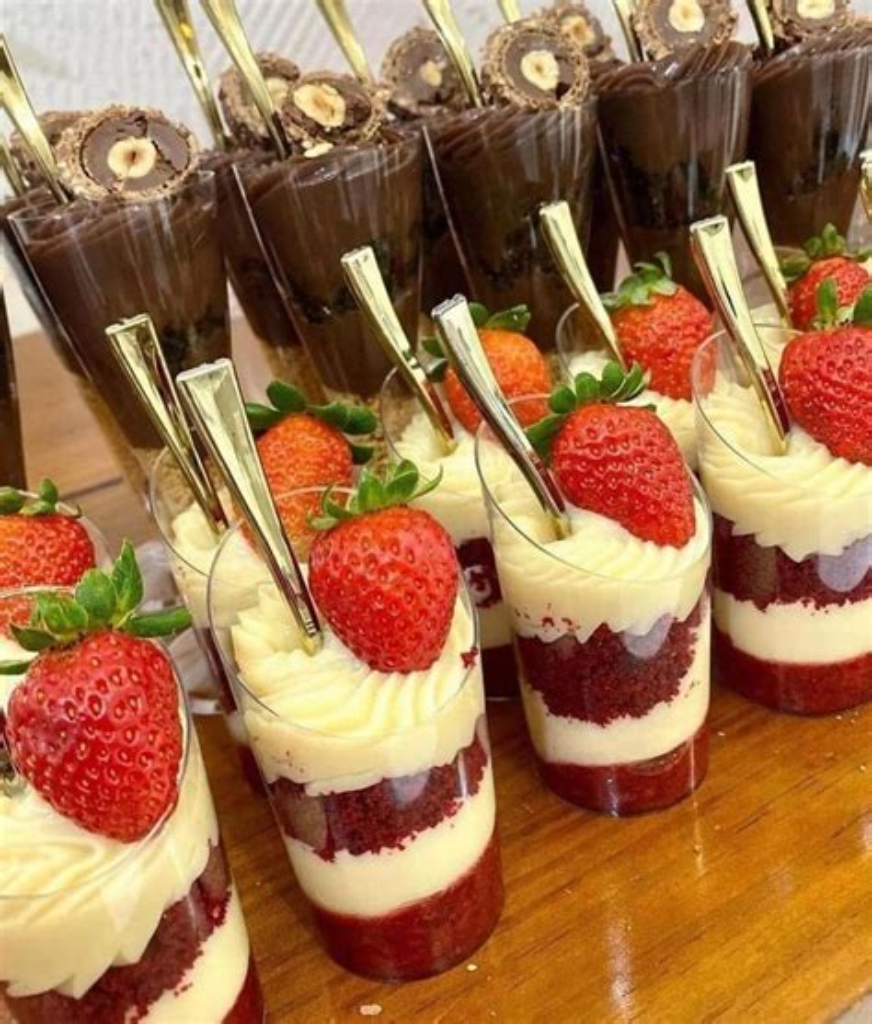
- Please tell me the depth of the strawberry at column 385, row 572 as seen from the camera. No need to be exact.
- 13 in.
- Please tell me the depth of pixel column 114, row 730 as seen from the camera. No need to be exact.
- 12 in.
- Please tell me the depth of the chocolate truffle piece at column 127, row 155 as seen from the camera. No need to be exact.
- 16 in.
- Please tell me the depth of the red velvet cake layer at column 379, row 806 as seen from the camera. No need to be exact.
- 13 in.
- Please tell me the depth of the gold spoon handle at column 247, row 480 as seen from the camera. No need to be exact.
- 13 in.
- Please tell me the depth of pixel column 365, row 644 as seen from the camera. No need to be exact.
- 13 in.
